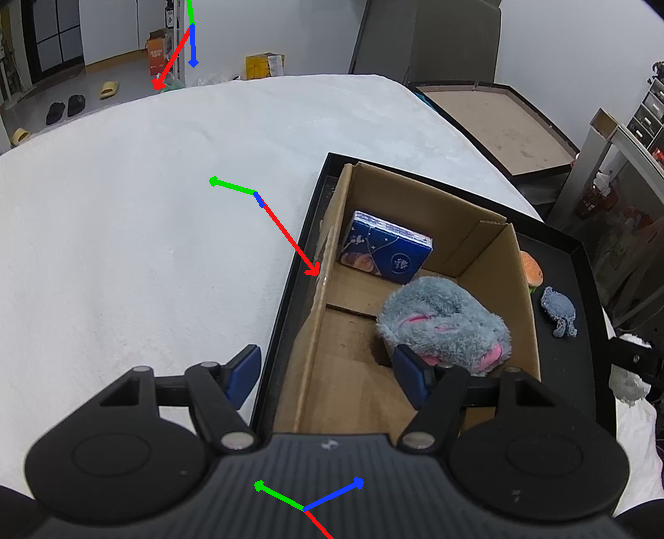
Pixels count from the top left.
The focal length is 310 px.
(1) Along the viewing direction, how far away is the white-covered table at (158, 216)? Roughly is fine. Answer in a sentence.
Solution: The image puts the white-covered table at (158, 216) at a depth of 30 centimeters.
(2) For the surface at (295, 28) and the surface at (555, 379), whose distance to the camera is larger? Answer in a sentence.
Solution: Of the pair the surface at (295, 28) and the surface at (555, 379), the one farther out is the surface at (295, 28).
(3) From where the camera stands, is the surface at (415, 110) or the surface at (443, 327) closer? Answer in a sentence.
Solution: Between the surface at (415, 110) and the surface at (443, 327), the one more in the foreground is the surface at (443, 327).
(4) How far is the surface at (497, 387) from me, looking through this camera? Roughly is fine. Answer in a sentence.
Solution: The estimated depth of the surface at (497, 387) from the camera is 8 centimeters.
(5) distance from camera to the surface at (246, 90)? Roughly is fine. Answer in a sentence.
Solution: The surface at (246, 90) lies at roughly 49 centimeters from the camera.
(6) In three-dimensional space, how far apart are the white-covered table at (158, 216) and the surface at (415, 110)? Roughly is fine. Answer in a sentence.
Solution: As the crow flies, the white-covered table at (158, 216) to the surface at (415, 110) is 50 centimeters.
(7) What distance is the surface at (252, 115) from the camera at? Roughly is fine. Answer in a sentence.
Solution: The surface at (252, 115) appears at a camera distance of 44 centimeters.
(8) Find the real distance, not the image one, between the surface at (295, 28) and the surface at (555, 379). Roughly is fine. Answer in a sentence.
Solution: The 3D distance between the surface at (295, 28) and the surface at (555, 379) comes to 161 centimeters.
